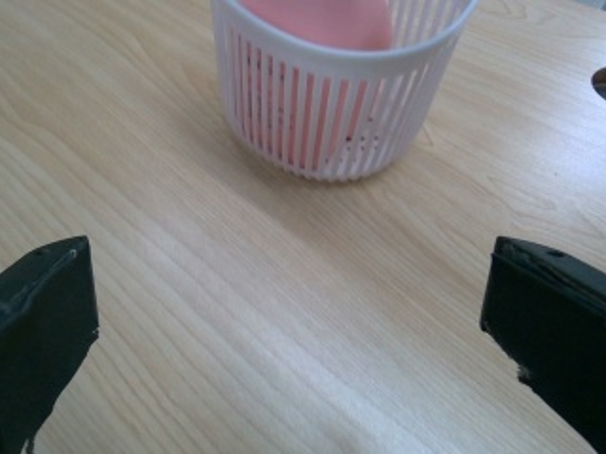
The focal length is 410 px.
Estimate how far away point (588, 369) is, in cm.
6.6
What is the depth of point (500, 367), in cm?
17.9
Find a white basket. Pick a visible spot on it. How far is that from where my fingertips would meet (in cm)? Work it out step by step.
Where the fingertips would meet: pixel (283, 250), depth ≈ 11.2 cm
White basket: pixel (334, 135), depth ≈ 19.9 cm
Ahead = object depth - fingertip depth = 19.9 - 11.2 = 8.7 cm
Right of the fingertips ≈ 3.1 cm
Down from the fingertips ≈ -5.1 cm
Distance = √(ahead² + right² + down²) = √(8.7² + 3.1² + (-5.1)²) = 10.6 cm
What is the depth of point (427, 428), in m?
0.168
